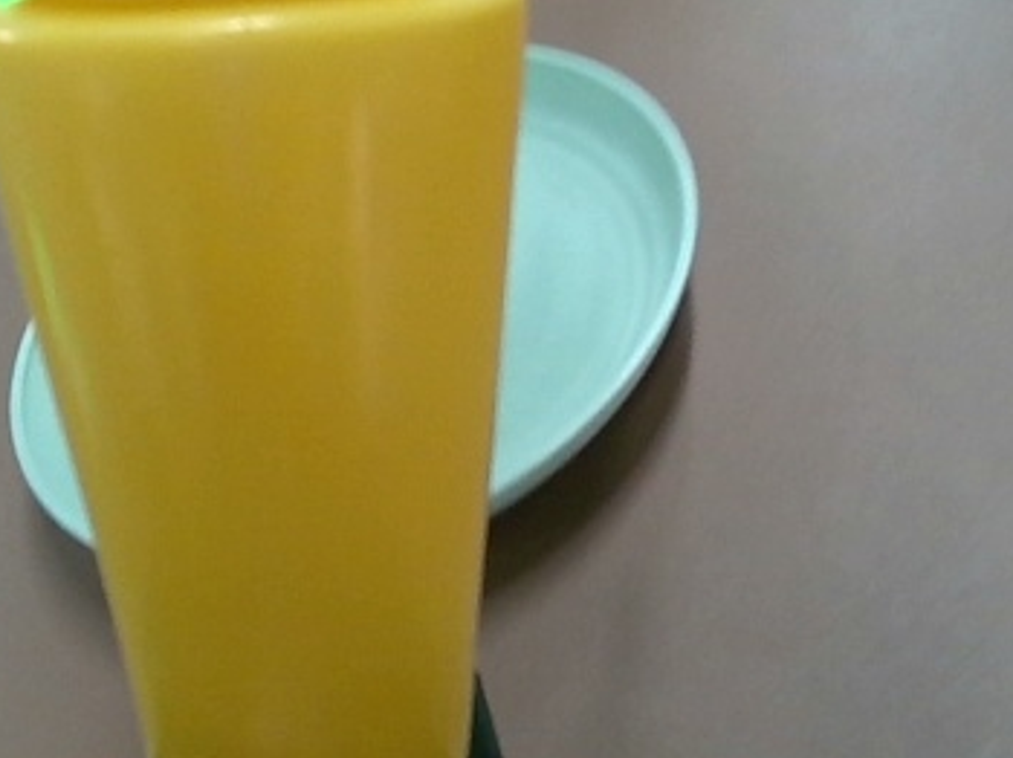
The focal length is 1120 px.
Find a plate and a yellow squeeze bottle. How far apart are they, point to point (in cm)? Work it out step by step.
Plate: pixel (603, 232), depth ≈ 30.7 cm
Yellow squeeze bottle: pixel (241, 53), depth ≈ 6.5 cm
Offset in the image plane ≈ 5.9 cm
Depth offset = 30.7 - 6.5 = 24.2 cm
Total distance = √(offset in the image plane² + depth offset²) = √(5.9² + 24.2²) = 24.9 cm
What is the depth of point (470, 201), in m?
0.077
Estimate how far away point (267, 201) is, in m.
0.069
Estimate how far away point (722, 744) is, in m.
0.212
